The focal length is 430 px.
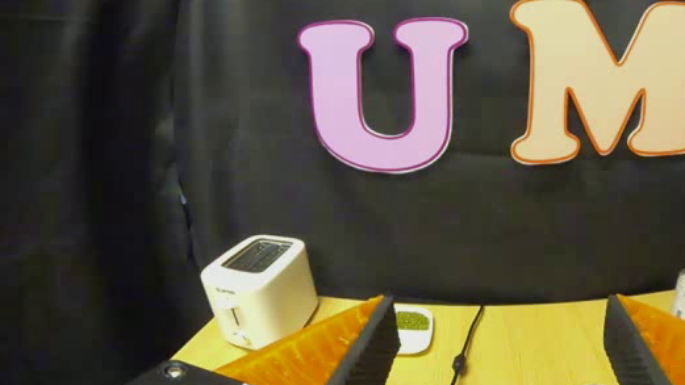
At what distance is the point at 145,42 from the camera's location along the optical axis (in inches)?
31.32

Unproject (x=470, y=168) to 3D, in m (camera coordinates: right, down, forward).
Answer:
(0.217, -0.044, 0.693)

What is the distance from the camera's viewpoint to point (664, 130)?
0.544m

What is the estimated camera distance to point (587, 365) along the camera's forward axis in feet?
1.734

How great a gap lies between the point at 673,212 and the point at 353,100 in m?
0.637

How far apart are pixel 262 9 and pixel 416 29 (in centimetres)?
33.5

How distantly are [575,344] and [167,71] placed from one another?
99.4cm

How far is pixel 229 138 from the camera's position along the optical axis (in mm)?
862

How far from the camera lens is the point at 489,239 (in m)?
0.717

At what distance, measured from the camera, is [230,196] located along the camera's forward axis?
89.5 cm

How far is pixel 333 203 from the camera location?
80.9 cm

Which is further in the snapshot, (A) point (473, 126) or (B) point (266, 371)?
(A) point (473, 126)

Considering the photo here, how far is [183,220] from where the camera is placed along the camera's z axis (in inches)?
36.56

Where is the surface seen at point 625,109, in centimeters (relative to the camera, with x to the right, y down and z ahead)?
(45.6, -14.4, 55.8)

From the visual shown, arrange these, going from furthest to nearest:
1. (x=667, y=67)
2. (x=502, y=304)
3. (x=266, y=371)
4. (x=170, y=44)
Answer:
(x=170, y=44) → (x=502, y=304) → (x=667, y=67) → (x=266, y=371)

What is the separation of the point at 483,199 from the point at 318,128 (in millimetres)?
333

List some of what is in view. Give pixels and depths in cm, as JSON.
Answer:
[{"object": "table", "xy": [529, 351], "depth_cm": 59.9}, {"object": "white toaster", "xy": [259, 285], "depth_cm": 63.4}, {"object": "small divided dish", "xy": [413, 325], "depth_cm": 71.3}]

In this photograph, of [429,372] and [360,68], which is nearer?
[429,372]
